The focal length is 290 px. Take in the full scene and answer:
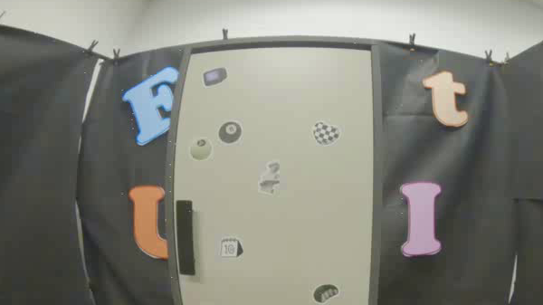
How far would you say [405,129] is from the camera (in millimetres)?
1090

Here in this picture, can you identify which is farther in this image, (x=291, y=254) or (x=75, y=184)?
(x=75, y=184)

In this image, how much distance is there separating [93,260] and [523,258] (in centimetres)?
190.9

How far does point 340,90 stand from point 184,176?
347 mm

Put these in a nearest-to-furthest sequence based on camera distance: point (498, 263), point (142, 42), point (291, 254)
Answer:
point (291, 254) → point (498, 263) → point (142, 42)

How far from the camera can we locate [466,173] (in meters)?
0.996

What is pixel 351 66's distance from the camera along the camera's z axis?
1.788 ft

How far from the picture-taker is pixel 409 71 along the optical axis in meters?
1.153

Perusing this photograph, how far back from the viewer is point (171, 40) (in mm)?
1533

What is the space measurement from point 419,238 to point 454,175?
1.098ft

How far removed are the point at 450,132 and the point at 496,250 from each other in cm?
59.3

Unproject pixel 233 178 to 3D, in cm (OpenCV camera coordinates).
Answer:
(-7.0, 5.3, 52.9)

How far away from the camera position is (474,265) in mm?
860

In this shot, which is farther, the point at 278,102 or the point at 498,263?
the point at 498,263

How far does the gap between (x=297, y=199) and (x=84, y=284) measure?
50.94 inches

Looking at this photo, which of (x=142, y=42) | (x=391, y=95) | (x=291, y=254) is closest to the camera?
(x=291, y=254)

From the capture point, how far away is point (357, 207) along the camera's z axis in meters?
0.481

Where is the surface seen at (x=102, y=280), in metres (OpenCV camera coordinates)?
(-0.866, 0.628, 1.117)

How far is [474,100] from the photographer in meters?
1.020

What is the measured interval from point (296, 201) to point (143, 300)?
41.59 inches

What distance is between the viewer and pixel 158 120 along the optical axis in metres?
1.266

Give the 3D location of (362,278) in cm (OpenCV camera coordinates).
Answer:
(15.7, 25.2, 45.0)

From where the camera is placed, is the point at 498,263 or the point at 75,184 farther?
the point at 75,184
